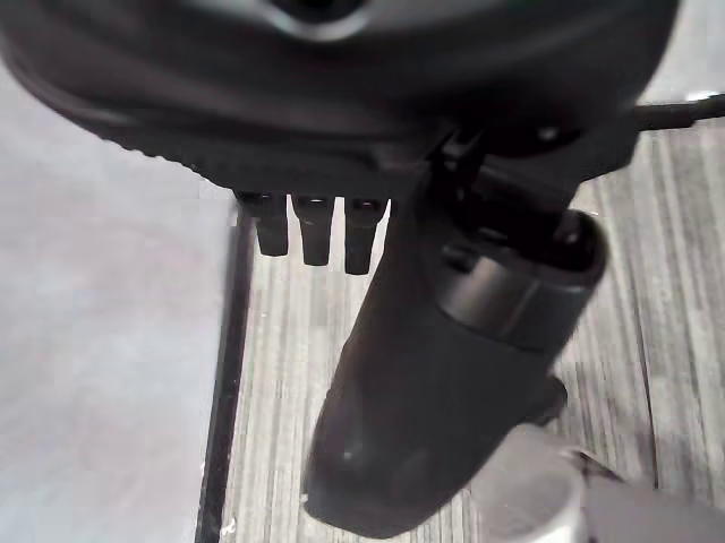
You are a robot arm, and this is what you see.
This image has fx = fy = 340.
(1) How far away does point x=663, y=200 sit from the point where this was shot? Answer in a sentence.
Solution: It's roughly 0.562 metres from the lens.
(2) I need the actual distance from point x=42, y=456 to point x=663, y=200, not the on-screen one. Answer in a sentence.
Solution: I get 0.924 metres.
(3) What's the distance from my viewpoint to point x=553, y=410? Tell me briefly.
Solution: Depth: 0.503 metres.
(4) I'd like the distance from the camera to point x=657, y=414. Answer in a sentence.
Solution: The camera is 0.492 metres from point x=657, y=414.
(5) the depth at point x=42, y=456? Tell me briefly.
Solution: Somewhere near 0.366 metres.
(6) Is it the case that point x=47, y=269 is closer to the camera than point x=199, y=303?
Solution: yes
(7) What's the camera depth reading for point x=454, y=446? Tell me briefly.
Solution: Estimated at 0.082 metres.
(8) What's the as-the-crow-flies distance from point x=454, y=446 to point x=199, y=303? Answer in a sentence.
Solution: It comes to 0.627 metres.
